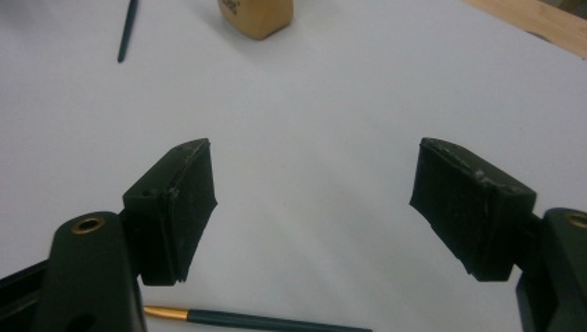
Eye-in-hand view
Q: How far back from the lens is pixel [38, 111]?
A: 10.9 inches from the camera.
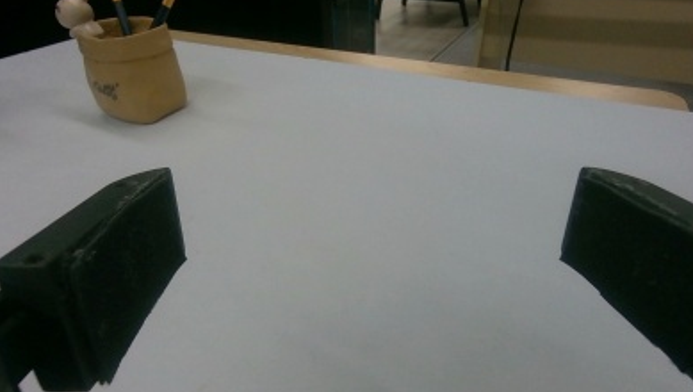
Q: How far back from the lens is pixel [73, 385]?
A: 2.4 inches from the camera.
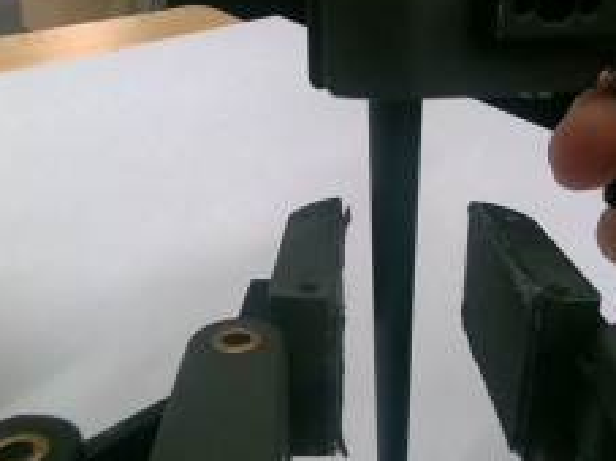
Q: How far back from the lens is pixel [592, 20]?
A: 3.0 inches from the camera.
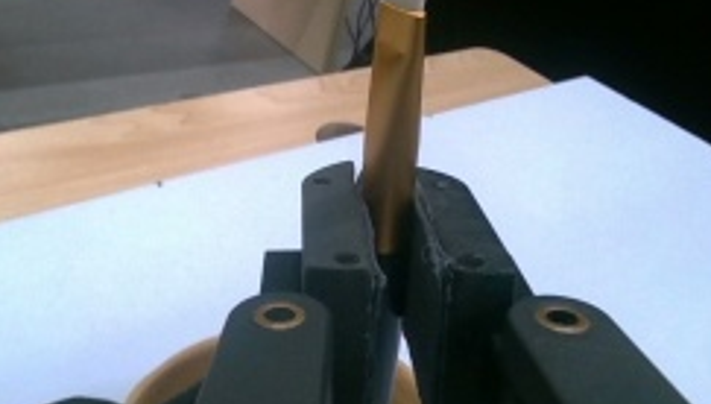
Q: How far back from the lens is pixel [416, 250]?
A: 3.7 inches from the camera.
